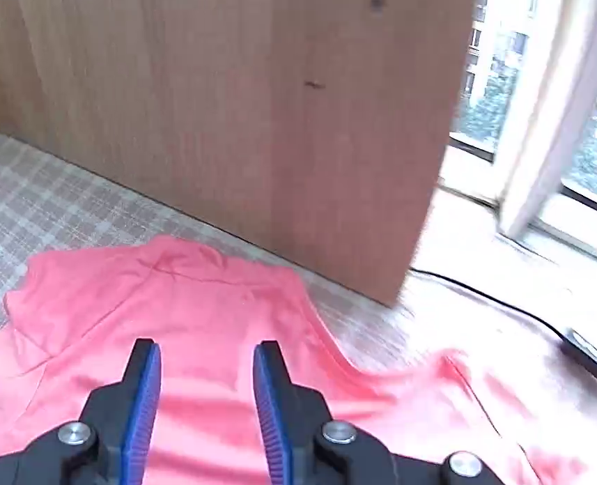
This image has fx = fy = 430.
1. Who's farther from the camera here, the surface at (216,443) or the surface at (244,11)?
The surface at (216,443), by depth.
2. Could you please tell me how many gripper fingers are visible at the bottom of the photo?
Two fingers
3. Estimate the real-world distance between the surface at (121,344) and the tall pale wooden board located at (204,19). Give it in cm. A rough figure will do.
It comes to 24 cm.
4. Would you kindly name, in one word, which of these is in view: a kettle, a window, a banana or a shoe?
Window
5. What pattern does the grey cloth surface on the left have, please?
A checked pattern
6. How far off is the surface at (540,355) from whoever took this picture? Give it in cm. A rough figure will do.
About 29 cm.
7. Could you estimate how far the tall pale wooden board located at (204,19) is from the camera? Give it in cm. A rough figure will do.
The tall pale wooden board located at (204,19) sits about 24 cm away.
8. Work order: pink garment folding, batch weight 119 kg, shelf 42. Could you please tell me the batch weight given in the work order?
119 kg
